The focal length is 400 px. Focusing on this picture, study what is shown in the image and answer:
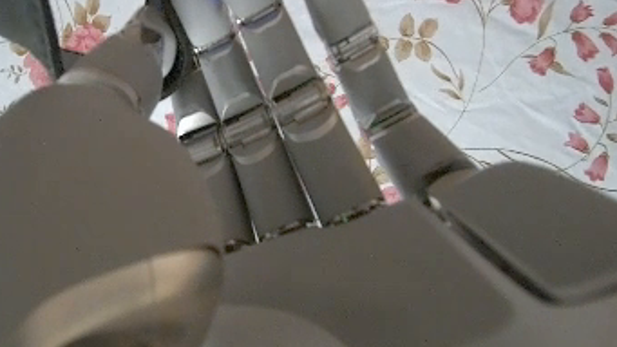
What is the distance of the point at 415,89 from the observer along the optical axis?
0.430 m

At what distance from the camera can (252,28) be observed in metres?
0.114

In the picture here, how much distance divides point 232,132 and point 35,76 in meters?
0.381

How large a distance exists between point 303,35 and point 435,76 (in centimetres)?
13.3

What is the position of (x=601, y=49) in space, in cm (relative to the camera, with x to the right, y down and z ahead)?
(26.0, -10.9, 44.5)

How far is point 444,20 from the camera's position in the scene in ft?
1.390

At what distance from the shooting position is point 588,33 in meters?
0.442

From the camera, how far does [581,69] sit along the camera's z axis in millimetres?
446

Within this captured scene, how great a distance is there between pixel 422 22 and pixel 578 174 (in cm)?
19.6

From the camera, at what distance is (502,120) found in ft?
1.457

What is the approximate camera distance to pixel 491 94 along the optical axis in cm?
43.9

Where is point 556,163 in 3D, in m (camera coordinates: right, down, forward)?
(0.224, -0.012, 0.456)

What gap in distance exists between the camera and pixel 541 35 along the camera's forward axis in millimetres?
437

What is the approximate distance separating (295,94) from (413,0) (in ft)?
1.131

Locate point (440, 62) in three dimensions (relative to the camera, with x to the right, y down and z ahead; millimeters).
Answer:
(122, -102, 429)

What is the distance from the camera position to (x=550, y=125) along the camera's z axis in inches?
17.75

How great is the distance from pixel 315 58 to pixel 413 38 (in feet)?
0.309
